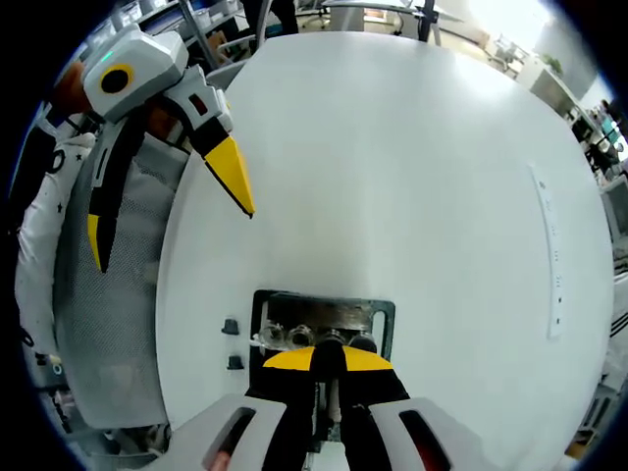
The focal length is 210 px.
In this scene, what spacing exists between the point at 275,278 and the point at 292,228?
0.06 meters

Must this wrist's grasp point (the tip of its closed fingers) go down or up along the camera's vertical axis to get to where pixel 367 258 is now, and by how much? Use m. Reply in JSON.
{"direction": "up", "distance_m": 0.052}

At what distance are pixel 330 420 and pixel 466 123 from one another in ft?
1.44

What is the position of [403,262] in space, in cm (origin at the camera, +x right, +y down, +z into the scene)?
(8.1, 1.4, 20.0)

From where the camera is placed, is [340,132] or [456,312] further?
[340,132]

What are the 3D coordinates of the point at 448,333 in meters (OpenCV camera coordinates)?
(0.133, 0.089, 0.179)

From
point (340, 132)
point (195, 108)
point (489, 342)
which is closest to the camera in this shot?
point (195, 108)

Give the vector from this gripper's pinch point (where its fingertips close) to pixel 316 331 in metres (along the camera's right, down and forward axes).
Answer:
(-0.009, -0.001, 0.022)

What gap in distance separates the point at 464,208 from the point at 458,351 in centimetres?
16.6

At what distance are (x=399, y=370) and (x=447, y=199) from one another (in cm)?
19.7

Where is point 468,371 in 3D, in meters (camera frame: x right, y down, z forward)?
(0.166, 0.140, 0.165)

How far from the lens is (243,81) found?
0.966 ft

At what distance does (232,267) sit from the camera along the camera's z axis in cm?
21.3

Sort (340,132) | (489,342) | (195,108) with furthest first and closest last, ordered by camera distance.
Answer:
(340,132) > (489,342) > (195,108)

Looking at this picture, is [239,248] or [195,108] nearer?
[195,108]

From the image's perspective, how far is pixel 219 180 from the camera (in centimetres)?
11.0

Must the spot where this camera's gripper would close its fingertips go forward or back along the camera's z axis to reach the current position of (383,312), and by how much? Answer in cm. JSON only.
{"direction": "forward", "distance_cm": 6.4}

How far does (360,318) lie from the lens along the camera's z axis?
0.15 meters

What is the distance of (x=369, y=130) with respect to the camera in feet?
0.78

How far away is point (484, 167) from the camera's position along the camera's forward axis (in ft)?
0.71

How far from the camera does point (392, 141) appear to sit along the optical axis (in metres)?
0.23

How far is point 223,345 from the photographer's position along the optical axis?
0.638ft

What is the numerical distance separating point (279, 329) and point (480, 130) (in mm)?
400

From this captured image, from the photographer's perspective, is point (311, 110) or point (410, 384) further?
point (311, 110)

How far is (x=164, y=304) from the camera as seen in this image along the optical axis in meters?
0.21

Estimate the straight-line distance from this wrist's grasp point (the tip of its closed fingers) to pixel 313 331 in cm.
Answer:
2.5

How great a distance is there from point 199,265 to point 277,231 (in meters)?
0.10
